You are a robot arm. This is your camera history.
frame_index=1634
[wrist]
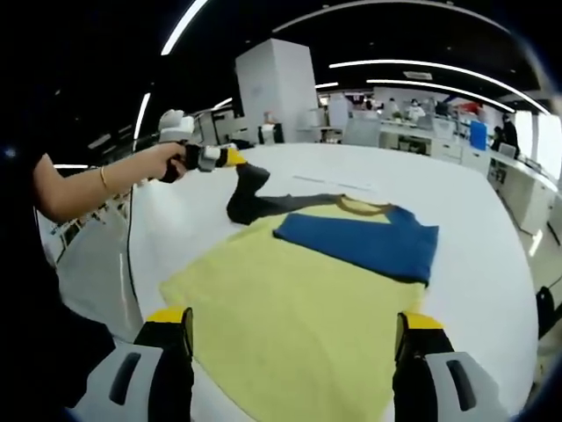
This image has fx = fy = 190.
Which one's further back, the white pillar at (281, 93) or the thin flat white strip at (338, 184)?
white pillar
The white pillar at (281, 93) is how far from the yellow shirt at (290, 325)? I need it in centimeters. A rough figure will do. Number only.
310
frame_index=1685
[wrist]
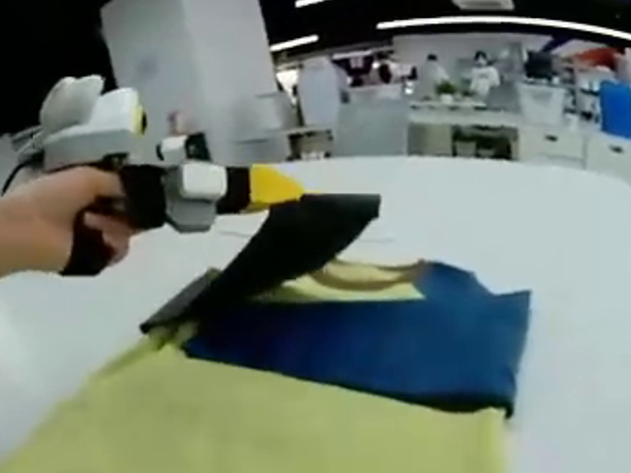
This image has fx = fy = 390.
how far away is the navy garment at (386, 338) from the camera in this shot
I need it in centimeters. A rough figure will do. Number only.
30
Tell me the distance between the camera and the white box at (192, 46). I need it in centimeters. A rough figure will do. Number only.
268
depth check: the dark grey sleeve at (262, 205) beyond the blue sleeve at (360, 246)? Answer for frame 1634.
Yes.
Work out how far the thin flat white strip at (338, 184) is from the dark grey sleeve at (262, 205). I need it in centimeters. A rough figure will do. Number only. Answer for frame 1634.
23
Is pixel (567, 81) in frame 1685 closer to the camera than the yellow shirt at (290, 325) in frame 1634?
No.
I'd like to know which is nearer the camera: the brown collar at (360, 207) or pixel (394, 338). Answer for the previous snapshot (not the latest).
pixel (394, 338)
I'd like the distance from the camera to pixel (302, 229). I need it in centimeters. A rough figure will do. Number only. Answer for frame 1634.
35
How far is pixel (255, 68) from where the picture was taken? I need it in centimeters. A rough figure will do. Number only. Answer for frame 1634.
229
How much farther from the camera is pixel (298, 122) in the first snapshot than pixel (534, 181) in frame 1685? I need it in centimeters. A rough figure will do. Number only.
206
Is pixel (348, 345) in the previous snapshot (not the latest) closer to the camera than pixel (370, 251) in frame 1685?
Yes.
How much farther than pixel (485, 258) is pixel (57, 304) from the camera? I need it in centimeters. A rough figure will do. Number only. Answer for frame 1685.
11
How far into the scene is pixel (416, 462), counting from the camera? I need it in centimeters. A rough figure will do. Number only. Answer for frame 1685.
19
